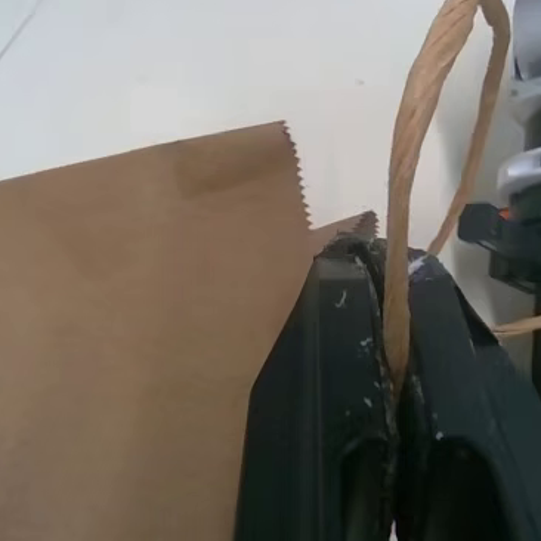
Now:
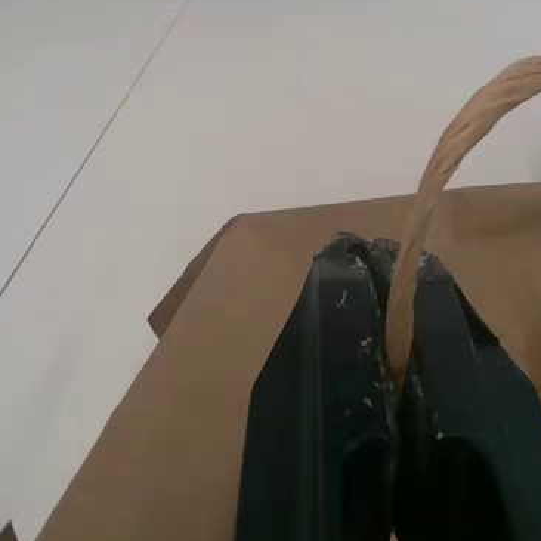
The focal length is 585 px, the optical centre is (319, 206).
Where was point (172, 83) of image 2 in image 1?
[76, 14]
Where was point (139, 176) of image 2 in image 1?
[36, 110]
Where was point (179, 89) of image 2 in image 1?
[84, 20]
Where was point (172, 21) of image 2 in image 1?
out of view
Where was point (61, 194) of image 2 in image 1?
out of view
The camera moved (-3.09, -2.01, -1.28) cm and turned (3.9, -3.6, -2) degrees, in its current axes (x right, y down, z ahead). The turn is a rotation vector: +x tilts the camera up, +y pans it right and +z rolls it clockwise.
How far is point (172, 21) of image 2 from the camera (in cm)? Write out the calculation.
Same point in image 1: out of view, so can't triangulate
Depth ≈ 52.7 cm
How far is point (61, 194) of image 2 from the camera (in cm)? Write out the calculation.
Same point in image 1: out of view, so can't triangulate
Depth ≈ 36.8 cm
